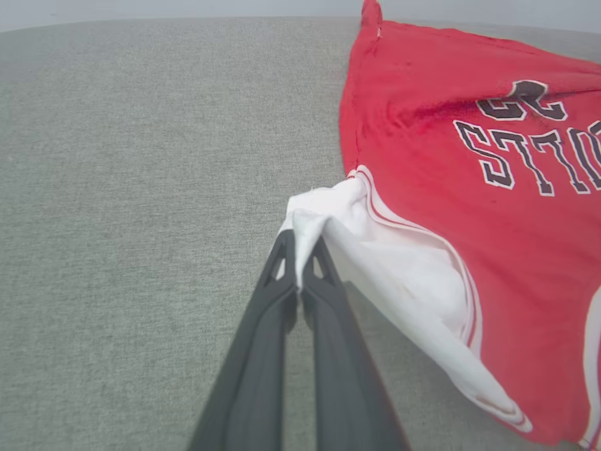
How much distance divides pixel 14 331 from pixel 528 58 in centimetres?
47.7

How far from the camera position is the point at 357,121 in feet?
0.78

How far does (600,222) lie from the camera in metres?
0.20

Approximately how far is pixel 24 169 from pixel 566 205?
377mm

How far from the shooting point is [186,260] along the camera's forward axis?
17.8 cm

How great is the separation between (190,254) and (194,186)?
4.8cm

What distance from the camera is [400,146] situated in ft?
0.75

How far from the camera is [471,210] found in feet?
0.65

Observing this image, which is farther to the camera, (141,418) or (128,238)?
(128,238)

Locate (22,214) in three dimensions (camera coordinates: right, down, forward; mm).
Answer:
(-172, -7, 190)

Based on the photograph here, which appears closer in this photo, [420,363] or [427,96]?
[420,363]

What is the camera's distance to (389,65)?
286mm

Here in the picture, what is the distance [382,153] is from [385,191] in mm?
37

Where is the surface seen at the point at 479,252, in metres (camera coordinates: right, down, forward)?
(0.109, 0.017, 0.182)

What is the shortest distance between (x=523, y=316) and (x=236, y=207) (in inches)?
7.10

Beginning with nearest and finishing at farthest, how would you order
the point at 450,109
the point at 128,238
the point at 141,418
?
the point at 141,418, the point at 128,238, the point at 450,109

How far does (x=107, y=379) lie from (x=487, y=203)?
24.2cm

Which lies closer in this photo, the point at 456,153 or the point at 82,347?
the point at 82,347

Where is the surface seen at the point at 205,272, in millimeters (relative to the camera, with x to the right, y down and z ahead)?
(-53, 26, 175)

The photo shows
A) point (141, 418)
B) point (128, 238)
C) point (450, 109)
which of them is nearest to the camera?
point (141, 418)

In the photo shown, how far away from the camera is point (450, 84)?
266 mm

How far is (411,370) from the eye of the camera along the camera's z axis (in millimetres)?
159

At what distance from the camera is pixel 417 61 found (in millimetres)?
292
